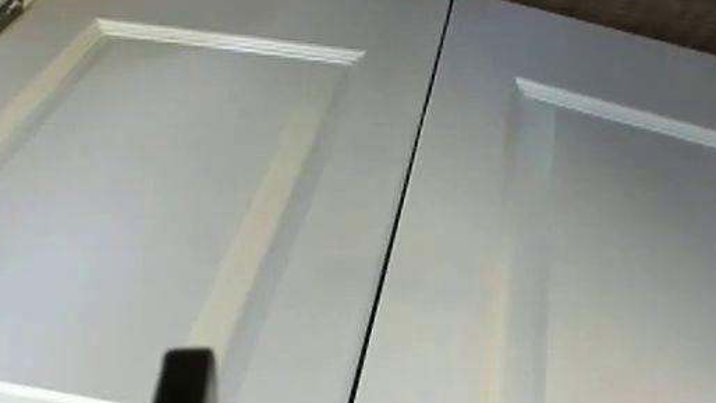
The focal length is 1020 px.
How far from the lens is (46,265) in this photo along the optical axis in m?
0.74

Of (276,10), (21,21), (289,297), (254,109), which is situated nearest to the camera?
(289,297)

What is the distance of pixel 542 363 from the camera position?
69.9 cm

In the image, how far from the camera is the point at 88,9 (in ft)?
3.76

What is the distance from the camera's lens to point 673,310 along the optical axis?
2.586 ft

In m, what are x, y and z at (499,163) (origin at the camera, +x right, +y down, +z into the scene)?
(0.125, -0.032, 0.927)

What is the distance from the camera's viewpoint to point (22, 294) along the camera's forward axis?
0.70m

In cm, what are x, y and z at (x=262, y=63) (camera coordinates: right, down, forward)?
(-9.9, -14.0, 105.7)

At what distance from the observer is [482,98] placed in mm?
1031

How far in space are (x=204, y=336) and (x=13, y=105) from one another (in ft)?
1.25

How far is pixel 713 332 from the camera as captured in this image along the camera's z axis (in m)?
0.77

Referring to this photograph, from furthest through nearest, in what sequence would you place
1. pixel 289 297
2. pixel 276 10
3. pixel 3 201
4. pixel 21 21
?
pixel 276 10, pixel 21 21, pixel 3 201, pixel 289 297

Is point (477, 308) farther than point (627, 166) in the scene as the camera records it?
No

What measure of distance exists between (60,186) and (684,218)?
0.54m

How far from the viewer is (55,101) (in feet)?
3.14

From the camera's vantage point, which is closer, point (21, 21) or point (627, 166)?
point (627, 166)

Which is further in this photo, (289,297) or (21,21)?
(21,21)

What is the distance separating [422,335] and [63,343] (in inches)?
9.52

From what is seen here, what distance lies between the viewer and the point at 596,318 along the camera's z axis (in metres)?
0.76

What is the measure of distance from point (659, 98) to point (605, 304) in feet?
1.31

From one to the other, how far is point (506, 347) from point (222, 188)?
0.916 feet

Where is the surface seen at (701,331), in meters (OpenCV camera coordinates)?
(0.255, 0.098, 0.771)

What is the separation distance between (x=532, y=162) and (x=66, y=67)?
46.6cm
